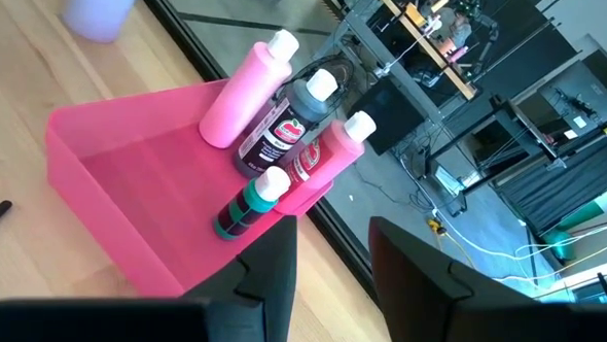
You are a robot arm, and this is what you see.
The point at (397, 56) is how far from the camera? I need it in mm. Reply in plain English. The point at (397, 56) has a depth from the camera of 2772 millimeters.
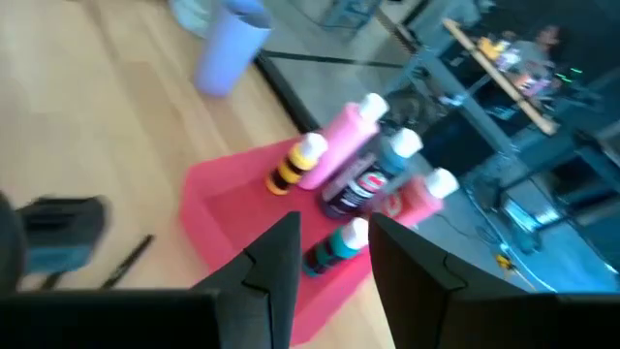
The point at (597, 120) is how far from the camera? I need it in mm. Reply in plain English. The point at (597, 120) has a depth from the camera of 2645 millimeters.
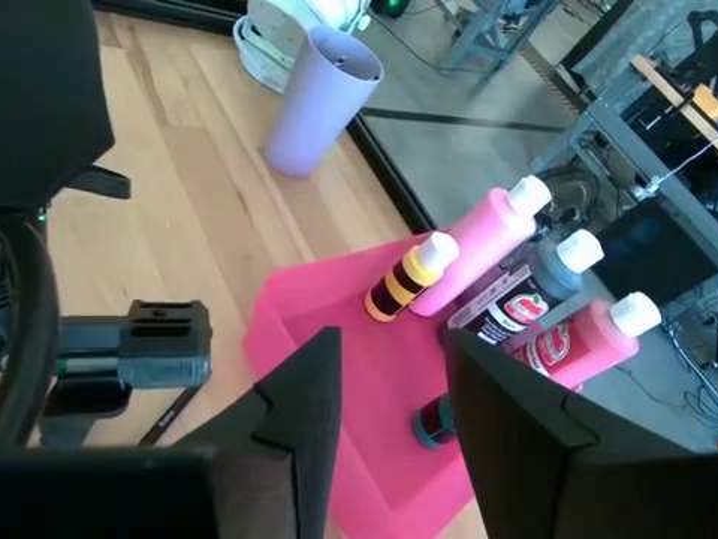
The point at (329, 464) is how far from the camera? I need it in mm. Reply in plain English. The point at (329, 464) has a depth from the camera of 87 millimeters.
